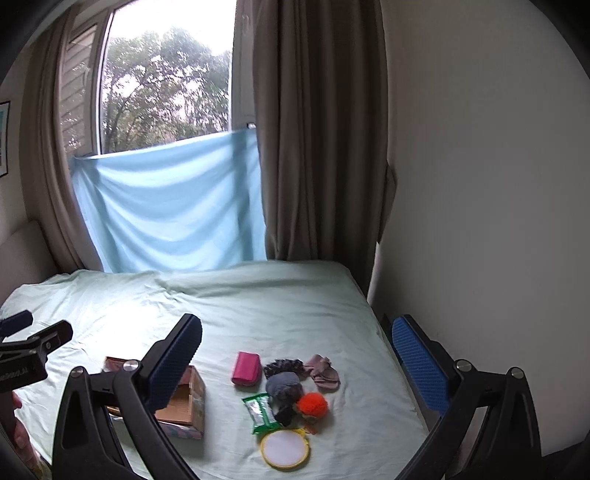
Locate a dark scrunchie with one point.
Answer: (284, 366)
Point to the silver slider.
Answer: silver slider not found
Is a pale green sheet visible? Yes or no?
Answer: yes
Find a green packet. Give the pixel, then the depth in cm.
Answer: (261, 412), 43.3 centimetres
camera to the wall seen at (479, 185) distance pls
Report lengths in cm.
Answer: 41.1
